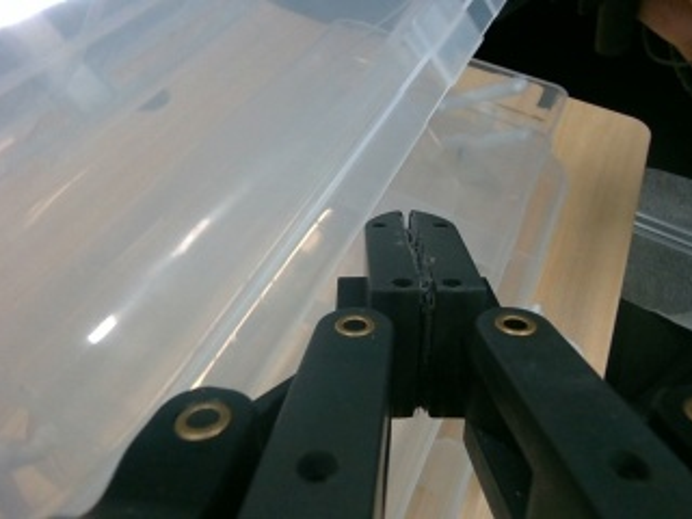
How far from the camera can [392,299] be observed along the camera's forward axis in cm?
8.5

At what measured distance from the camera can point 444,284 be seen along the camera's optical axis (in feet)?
0.29

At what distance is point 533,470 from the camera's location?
58 mm

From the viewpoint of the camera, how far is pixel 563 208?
17.09 inches

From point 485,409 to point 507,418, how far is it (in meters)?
0.01

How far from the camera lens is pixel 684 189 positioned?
1.35m

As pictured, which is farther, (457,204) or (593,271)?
(457,204)

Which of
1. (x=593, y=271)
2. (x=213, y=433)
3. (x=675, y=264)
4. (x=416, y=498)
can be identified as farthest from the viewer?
(x=675, y=264)

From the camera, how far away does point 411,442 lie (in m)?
0.30

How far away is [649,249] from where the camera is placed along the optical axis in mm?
1226

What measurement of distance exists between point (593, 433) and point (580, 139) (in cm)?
51.9

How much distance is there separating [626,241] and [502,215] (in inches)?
4.45

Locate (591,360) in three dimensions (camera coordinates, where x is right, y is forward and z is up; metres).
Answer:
(0.185, 0.342, -0.076)

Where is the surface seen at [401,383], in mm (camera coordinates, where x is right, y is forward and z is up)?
(11, 88, -24)

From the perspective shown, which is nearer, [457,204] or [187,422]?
[187,422]

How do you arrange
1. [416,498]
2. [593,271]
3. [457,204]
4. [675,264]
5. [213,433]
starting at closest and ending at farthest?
[213,433] → [416,498] → [593,271] → [457,204] → [675,264]

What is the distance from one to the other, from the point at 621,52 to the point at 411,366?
0.35m

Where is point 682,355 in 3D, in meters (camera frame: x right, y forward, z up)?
(0.290, 0.386, -0.083)

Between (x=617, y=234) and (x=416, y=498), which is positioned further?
(x=617, y=234)

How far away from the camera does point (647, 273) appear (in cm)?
117.9

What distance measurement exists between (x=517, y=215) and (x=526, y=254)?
47mm

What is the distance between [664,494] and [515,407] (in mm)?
20

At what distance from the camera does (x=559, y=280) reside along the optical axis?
1.261 ft
